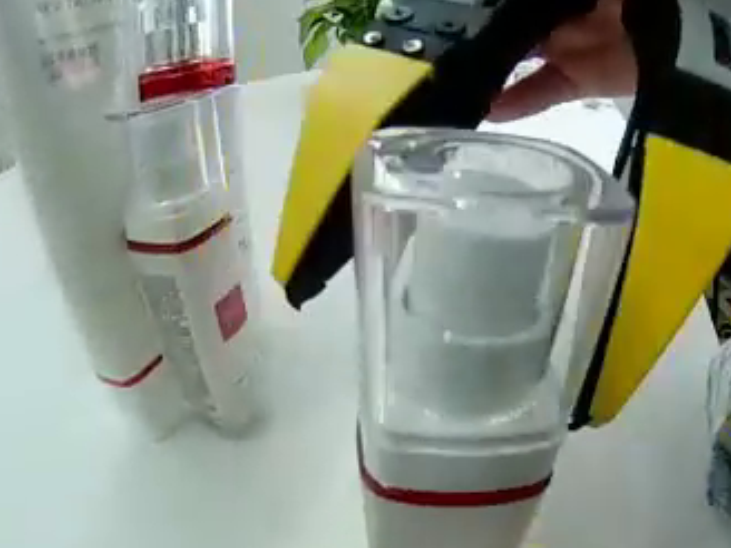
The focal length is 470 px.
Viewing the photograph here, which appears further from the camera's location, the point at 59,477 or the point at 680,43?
the point at 59,477

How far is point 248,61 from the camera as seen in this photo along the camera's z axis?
102.03 inches

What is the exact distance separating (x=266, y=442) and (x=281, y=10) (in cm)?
278.7

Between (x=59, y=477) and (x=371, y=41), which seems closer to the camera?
(x=371, y=41)

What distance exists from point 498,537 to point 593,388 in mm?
28

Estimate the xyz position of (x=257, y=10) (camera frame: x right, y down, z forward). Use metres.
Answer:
(-0.673, -1.579, 2.429)

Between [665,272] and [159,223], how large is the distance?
0.405 feet

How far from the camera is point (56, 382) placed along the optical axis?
7.98 inches

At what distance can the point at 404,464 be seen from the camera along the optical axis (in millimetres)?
57

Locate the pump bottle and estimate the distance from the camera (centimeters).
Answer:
(464,390), 5.4 centimeters

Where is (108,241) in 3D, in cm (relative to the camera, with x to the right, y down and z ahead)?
(-8.0, -1.3, 13.2)

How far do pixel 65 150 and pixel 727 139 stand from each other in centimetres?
15.5

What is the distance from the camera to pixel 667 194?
2.38 inches

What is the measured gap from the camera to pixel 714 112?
0.212 ft

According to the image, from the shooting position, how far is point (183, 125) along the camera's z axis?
123mm

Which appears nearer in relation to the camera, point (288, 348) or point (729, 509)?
point (729, 509)

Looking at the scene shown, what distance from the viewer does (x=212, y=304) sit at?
14.2 cm

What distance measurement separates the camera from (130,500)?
144mm
